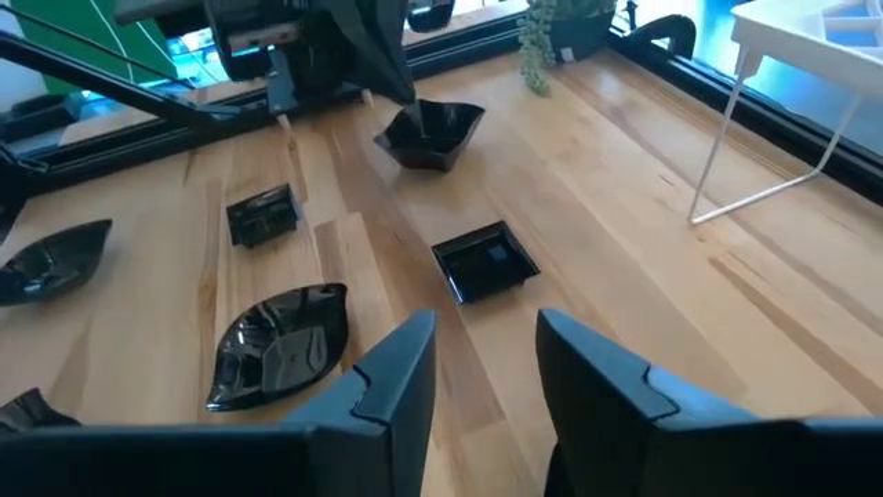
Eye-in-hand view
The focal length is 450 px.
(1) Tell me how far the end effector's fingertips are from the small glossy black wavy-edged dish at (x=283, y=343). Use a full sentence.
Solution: The gap from the gripper tips to the small glossy black wavy-edged dish at (x=283, y=343) is around 244 mm.
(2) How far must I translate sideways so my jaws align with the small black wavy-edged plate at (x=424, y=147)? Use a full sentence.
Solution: The left/right displacement of the small black wavy-edged plate at (x=424, y=147) relative to the tool tip is 35 mm to the left.
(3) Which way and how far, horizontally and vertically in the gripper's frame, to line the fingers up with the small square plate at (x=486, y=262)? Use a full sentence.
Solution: To center the small square plate at (x=486, y=262) on the tool axis, the gripper moves 18 mm to the right and 74 mm down.
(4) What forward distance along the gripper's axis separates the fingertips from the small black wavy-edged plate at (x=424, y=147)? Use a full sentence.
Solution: The axial distance from the jaws to the small black wavy-edged plate at (x=424, y=147) is 368 mm.
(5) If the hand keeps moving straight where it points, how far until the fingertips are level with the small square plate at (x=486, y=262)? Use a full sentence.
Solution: In the pointing direction, the distance still to close between the jaws and the small square plate at (x=486, y=262) is 218 mm.
